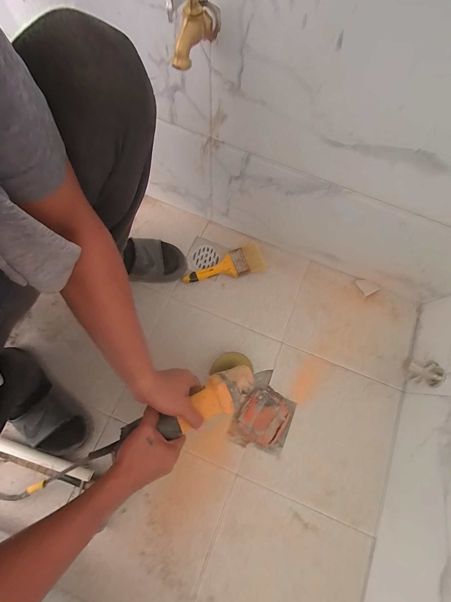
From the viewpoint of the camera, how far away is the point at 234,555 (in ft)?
1.63

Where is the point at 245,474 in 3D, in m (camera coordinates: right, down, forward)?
(0.043, 0.364, 0.536)

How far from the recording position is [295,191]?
49.2 centimetres

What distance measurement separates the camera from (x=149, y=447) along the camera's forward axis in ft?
1.25

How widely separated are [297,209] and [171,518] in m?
0.68

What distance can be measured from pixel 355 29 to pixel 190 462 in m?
0.71

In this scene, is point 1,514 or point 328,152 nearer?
point 328,152

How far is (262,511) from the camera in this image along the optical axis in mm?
519

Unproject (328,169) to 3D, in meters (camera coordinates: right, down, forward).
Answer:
(0.171, -0.219, 0.425)

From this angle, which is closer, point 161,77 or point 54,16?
point 54,16

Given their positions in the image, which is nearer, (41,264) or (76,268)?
(41,264)

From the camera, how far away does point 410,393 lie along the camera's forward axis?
581 millimetres

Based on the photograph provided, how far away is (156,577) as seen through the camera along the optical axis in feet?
1.59

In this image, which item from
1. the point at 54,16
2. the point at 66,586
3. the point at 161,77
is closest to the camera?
the point at 54,16

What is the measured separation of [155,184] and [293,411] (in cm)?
65.1

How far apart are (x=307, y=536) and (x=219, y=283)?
22.10 inches

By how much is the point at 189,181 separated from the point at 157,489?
668 millimetres

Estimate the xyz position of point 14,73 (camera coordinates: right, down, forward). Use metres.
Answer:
(-0.169, -0.182, 0.205)

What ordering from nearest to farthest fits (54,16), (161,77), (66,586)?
(54,16) < (161,77) < (66,586)

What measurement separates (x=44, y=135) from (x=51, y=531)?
40.5 centimetres

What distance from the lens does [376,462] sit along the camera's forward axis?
22.07 inches

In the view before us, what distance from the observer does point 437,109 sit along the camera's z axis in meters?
0.37

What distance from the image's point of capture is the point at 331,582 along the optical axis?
1.607 ft
